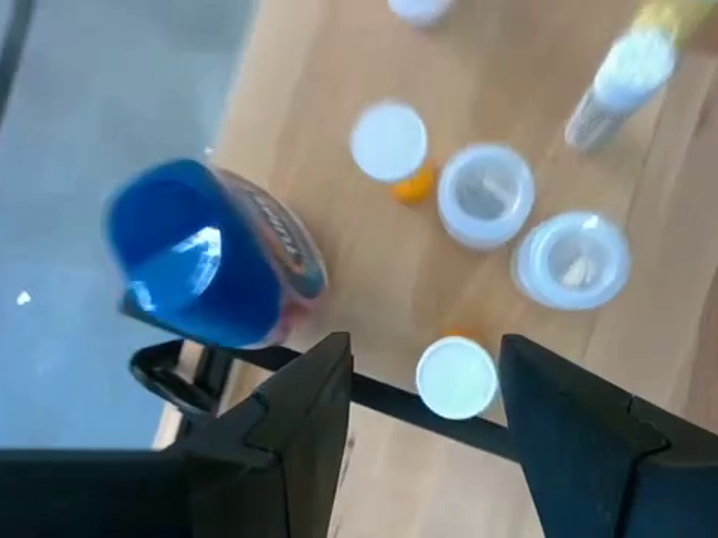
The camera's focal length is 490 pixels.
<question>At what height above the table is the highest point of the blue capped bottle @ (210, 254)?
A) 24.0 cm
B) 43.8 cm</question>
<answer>A)</answer>
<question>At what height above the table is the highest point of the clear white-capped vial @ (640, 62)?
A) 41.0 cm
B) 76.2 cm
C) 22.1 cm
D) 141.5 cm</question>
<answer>C)</answer>
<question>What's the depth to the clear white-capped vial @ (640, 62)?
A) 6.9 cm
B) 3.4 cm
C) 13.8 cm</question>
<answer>C)</answer>
